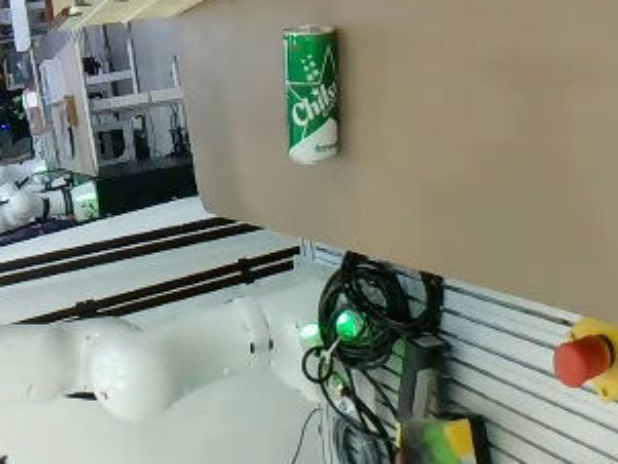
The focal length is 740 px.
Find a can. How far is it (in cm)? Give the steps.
Position in the image: (306, 46)
Edge pixels: (309, 27), (314, 162)
Apparent size = √((314 - 309)² + (162 - 27)²) = 135 px
Real size ≈ 13.6 cm
Distance = focal length · real size / apparent size = 740 · 13.6 / 135 = 74.5 cm
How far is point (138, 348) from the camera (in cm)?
96.1
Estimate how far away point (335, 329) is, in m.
1.026
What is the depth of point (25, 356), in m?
0.973
